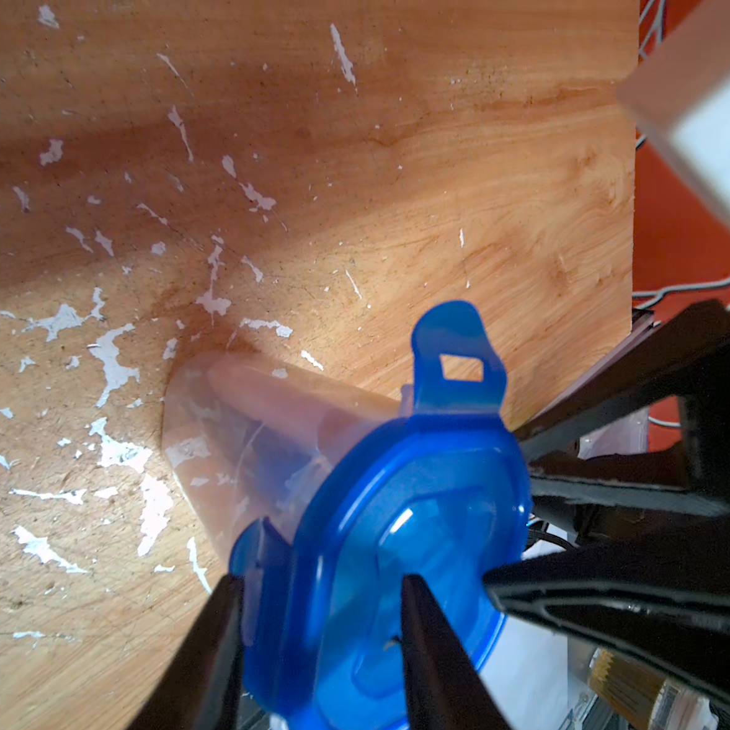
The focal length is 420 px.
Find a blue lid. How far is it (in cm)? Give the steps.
Location: (420, 505)
Opposite edges: (270, 710), (504, 427)
Size in the image = sqrt((504 - 270)^2 + (710 - 427)^2) = 367 px
Real size: about 8.5 cm
Distance from the camera = focal length * real size / size in the image = 420 * 8.5 / 367 = 9.7 cm
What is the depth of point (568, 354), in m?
0.431
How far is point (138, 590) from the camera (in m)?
0.210
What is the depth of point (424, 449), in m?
0.098
